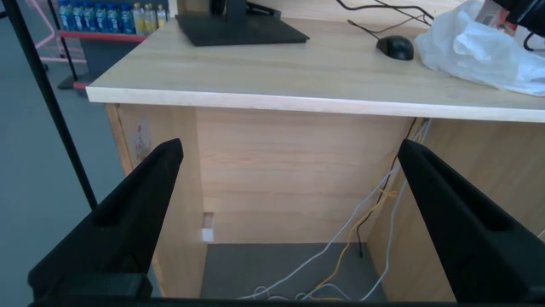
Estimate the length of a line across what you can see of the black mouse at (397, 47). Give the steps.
Actual size ≈ 7.0 cm
Edge pixels: (376, 43), (413, 50)
Size in the image = √((413 - 376)² + (50 - 43)²) = 38 px
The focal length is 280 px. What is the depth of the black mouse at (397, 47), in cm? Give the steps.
Depth = focal length × actual size / size in the image = 280 × 7.0 / 38 = 51.6 cm
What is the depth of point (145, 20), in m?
1.600
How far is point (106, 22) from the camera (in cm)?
159.9
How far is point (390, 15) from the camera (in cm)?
73.1
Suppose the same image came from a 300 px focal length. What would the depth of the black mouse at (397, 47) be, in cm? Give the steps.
Depth = focal length × actual size / size in the image = 300 × 7.0 / 38 = 55.3 cm
